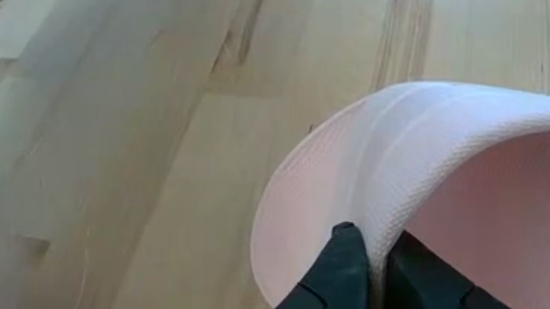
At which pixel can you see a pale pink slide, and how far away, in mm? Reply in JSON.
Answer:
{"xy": [531, 221], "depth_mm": 128}

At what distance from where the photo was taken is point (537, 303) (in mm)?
128

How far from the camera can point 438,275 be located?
0.076m

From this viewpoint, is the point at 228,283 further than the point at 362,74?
No

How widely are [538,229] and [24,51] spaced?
1.054 feet

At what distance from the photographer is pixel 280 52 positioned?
0.872 feet

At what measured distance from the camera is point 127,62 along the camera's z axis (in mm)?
294

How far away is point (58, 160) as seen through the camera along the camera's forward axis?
0.867 ft

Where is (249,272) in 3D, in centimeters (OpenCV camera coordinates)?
(-1.0, 5.0, 20.2)

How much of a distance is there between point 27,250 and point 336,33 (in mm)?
192

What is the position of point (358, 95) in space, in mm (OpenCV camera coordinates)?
(42, -29, 237)

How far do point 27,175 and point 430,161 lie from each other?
23.7 cm

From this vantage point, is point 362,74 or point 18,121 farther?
point 18,121

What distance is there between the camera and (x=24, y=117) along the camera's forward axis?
29.0 centimetres

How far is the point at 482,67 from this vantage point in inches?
8.98

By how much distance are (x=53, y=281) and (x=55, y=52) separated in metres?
0.159

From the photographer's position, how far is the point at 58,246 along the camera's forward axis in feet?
0.767

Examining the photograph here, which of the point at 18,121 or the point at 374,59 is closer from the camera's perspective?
the point at 374,59
